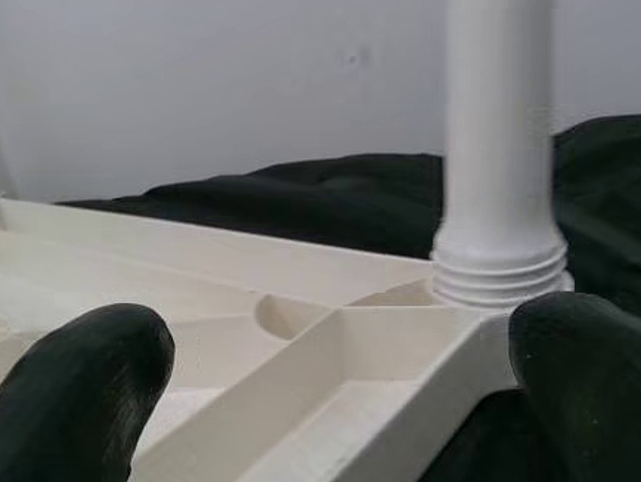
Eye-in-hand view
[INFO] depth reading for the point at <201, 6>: 0.494 metres
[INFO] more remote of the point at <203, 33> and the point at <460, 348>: The point at <203, 33>
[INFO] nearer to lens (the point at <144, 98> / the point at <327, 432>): The point at <327, 432>
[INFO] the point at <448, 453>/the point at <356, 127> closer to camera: The point at <448, 453>
